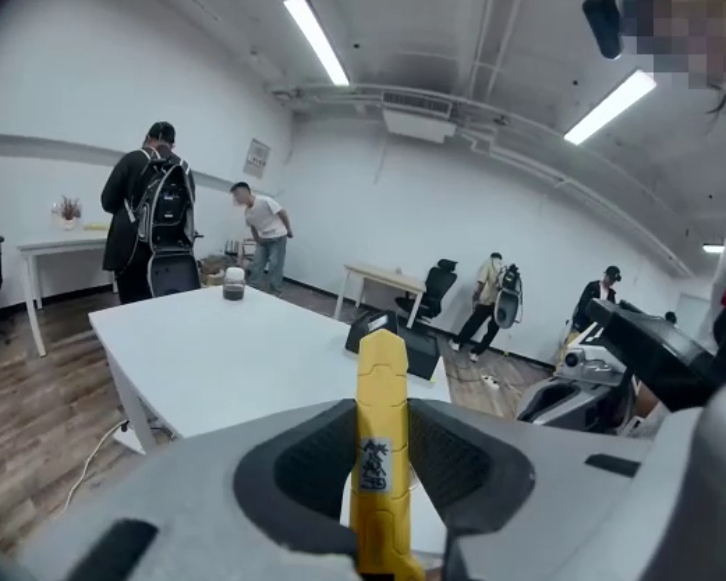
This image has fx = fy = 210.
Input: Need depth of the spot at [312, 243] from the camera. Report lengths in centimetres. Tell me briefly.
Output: Looking through the camera, the spot at [312, 243] is about 350.6 cm away.
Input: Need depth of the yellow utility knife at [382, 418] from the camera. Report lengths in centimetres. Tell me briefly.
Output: Looking through the camera, the yellow utility knife at [382, 418] is about 10.5 cm away.
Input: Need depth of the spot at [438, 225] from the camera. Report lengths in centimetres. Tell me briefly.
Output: Looking through the camera, the spot at [438, 225] is about 291.3 cm away.
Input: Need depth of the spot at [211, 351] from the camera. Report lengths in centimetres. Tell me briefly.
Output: Looking through the camera, the spot at [211, 351] is about 40.1 cm away.
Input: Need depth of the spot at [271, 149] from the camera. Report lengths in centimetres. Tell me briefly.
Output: Looking through the camera, the spot at [271, 149] is about 302.2 cm away.
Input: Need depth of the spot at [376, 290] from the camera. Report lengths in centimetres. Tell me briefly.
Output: Looking through the camera, the spot at [376, 290] is about 331.8 cm away.
